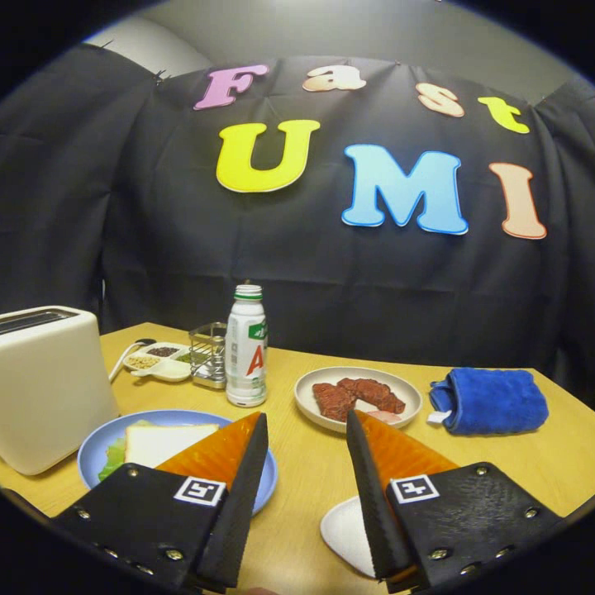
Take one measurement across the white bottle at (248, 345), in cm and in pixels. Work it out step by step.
Actual size ≈ 6.1 cm
Endpoints: (226, 345), (267, 345)
Size in pixels = 267 - 226 = 41 px
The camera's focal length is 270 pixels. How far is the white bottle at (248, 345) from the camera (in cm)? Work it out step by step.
Distance from the camera = focal length * actual size / size in pixels = 270 * 6.1 / 41 = 40.2 cm
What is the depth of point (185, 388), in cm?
42.3
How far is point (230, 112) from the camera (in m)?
0.672
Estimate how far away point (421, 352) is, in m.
0.704
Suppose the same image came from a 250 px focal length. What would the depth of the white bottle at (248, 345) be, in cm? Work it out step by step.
Distance from the camera = focal length * actual size / size in pixels = 250 * 6.1 / 41 = 37.2 cm
